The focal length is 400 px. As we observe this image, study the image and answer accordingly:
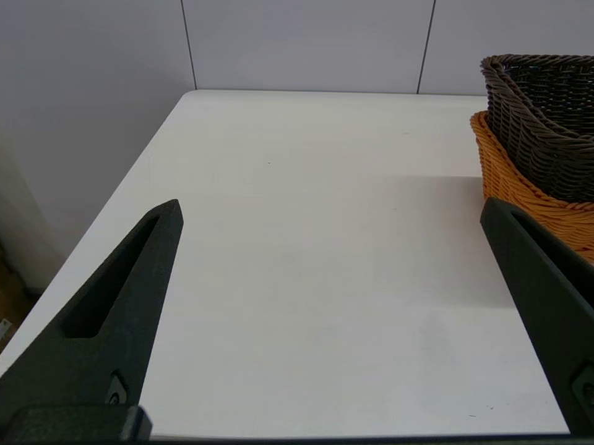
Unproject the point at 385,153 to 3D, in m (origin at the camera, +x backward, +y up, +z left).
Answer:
(-0.547, 0.095, -0.121)

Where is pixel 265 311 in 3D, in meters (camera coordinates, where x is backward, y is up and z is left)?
(-0.345, -0.077, 0.027)

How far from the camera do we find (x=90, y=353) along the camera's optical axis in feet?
0.232

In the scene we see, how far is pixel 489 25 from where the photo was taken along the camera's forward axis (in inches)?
24.34

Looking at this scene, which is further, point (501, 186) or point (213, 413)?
point (501, 186)

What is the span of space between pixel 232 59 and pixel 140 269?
645 millimetres

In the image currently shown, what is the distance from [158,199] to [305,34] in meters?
0.369

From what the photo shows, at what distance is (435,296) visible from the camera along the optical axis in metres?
0.358

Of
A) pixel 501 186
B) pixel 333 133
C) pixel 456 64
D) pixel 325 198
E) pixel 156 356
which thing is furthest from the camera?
pixel 456 64

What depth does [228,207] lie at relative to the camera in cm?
45.4

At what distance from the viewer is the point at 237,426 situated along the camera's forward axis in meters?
0.271

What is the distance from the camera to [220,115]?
628 mm

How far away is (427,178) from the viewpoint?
50.3 cm

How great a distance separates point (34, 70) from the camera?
0.679m

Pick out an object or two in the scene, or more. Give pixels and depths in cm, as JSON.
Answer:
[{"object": "dark basket", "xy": [588, 123], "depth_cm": 44.8}]

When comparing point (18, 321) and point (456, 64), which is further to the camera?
point (18, 321)

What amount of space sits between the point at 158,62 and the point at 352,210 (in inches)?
17.40

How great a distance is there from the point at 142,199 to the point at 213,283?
0.522ft
